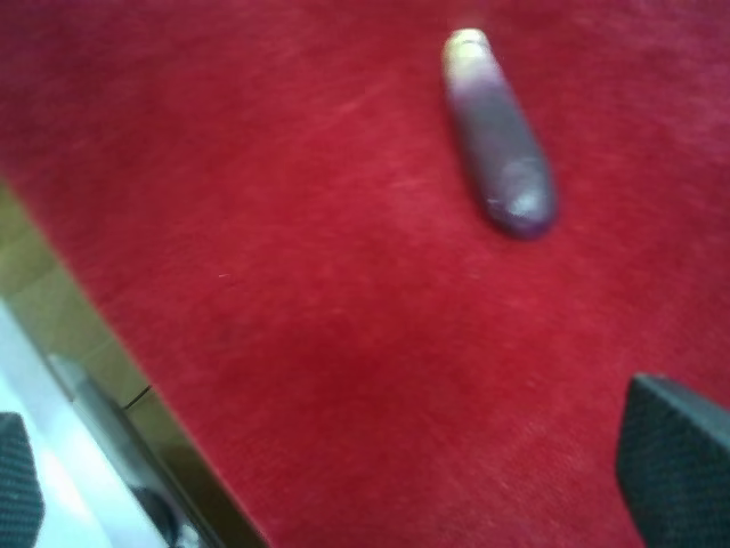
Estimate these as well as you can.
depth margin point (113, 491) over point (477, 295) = 9.0 centimeters
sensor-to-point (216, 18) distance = 48.6 centimeters
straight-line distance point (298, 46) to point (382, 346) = 22.4 centimeters
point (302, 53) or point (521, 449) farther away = point (302, 53)
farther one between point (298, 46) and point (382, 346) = point (298, 46)
